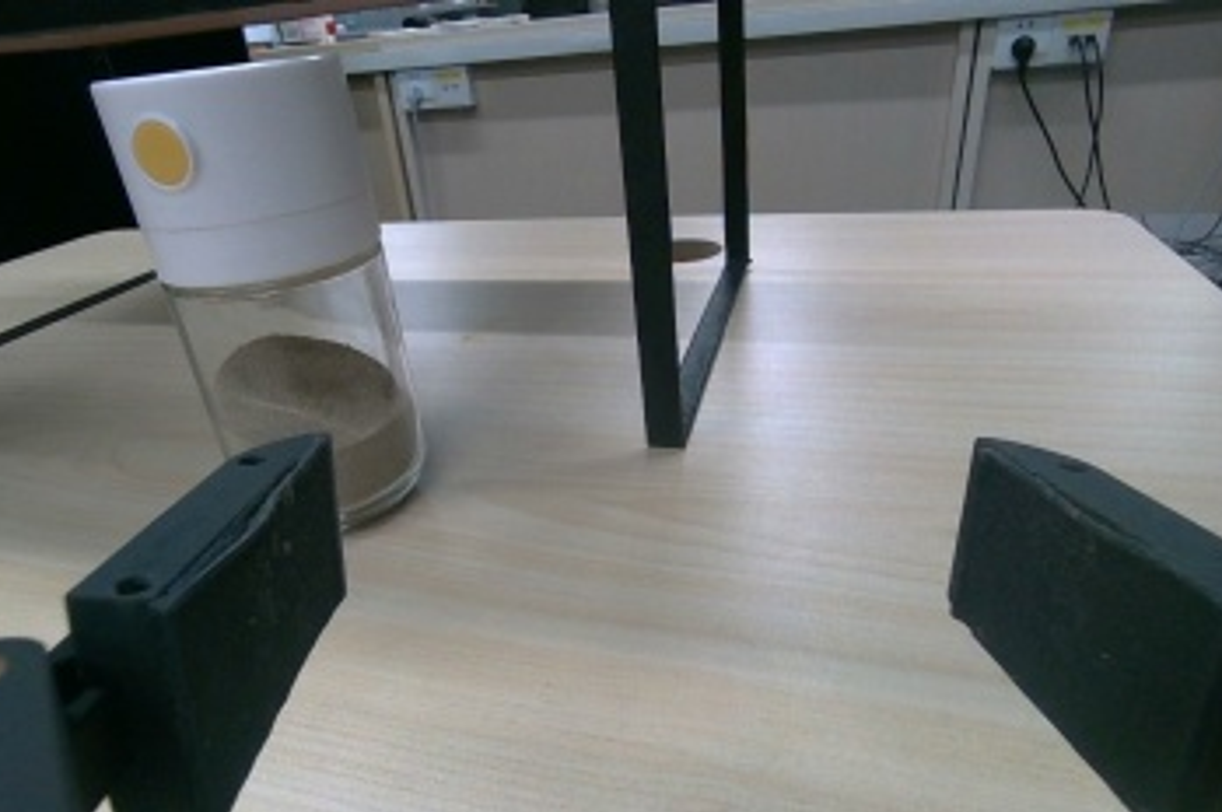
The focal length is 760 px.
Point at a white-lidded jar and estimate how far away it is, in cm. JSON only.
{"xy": [267, 278], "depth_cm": 23.8}
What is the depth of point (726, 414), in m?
0.340
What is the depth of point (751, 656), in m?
0.214
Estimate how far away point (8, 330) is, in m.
0.524
